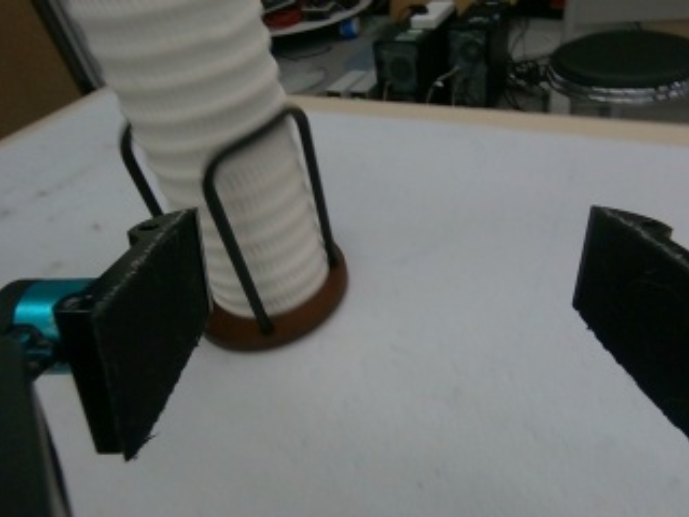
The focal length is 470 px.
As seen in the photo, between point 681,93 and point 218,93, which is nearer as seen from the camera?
point 218,93

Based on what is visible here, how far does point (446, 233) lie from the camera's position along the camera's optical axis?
1.092 feet

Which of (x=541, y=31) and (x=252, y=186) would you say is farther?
(x=541, y=31)

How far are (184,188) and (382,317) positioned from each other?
135 millimetres

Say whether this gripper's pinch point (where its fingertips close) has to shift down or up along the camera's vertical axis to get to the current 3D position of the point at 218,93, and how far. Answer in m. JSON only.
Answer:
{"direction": "up", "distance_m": 0.078}

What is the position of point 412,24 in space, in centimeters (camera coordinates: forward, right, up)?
(160.6, 23.5, 80.8)

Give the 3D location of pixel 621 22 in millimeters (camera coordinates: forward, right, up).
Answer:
(1632, 987, 841)

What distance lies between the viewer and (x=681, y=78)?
913 mm

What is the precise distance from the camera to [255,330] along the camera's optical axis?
0.915 ft

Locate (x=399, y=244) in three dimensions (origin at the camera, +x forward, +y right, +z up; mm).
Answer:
(333, 39, 10)

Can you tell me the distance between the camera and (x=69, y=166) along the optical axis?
1.735 ft

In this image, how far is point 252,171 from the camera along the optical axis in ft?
0.749

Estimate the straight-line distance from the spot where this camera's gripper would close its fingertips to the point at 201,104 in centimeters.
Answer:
13.7

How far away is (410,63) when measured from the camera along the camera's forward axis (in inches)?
61.62

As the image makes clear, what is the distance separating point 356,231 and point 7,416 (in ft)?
0.999

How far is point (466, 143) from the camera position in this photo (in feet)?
1.380

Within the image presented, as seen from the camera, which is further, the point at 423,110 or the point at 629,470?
the point at 423,110

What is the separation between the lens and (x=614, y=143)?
382 millimetres

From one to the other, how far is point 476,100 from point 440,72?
0.180 m

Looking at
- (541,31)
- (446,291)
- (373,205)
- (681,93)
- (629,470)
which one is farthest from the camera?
(541,31)

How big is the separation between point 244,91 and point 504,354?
0.612 ft

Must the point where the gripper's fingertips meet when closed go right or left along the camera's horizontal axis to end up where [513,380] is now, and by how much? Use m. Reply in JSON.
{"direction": "right", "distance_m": 0.076}

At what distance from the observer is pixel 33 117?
1798mm

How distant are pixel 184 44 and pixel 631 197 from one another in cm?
30.7

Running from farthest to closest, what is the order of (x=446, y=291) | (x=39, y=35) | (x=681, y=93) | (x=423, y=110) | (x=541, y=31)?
(x=541, y=31) → (x=39, y=35) → (x=681, y=93) → (x=423, y=110) → (x=446, y=291)

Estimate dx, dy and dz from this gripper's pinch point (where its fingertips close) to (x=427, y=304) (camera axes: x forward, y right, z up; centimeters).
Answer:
(17.4, 4.0, -2.2)

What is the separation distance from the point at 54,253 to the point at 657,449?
0.440 m
